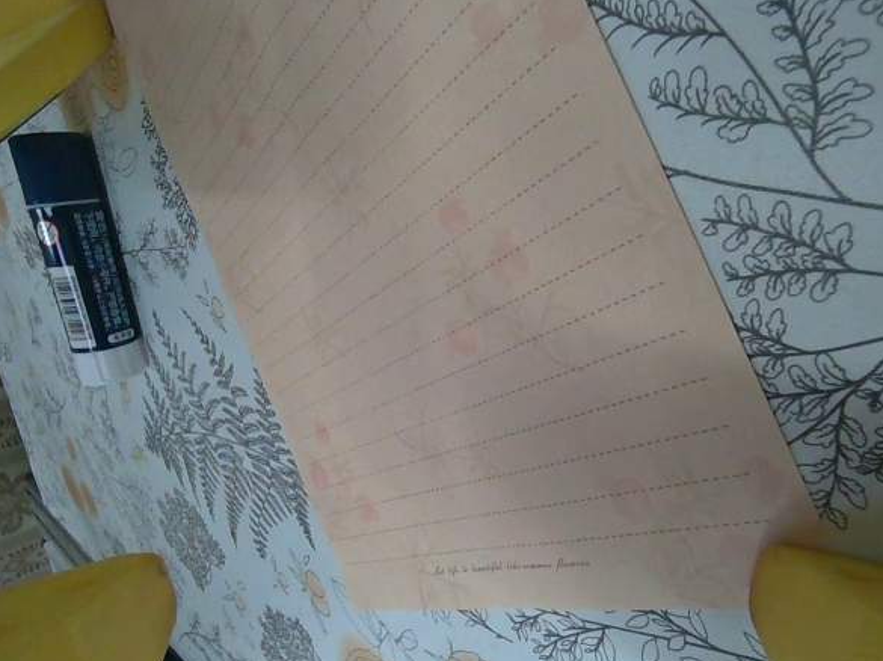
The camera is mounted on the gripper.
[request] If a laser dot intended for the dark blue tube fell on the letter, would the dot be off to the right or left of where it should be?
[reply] Right
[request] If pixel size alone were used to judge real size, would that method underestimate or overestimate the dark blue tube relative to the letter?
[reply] Underestimate
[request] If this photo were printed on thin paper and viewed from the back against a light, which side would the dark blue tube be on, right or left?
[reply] Right
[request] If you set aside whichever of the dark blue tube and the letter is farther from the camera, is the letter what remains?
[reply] Yes
